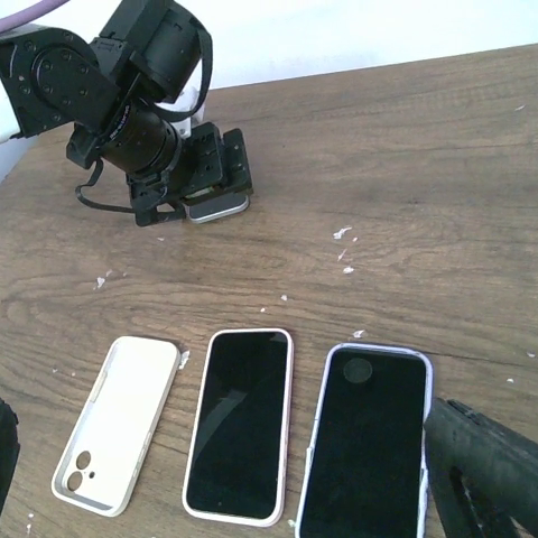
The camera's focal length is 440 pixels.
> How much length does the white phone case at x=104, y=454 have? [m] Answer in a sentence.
At its longest, the white phone case at x=104, y=454 measures roughly 0.153 meters.
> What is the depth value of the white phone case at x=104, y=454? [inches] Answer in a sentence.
From the viewpoint of this photo, the white phone case at x=104, y=454 is 14.9 inches away.
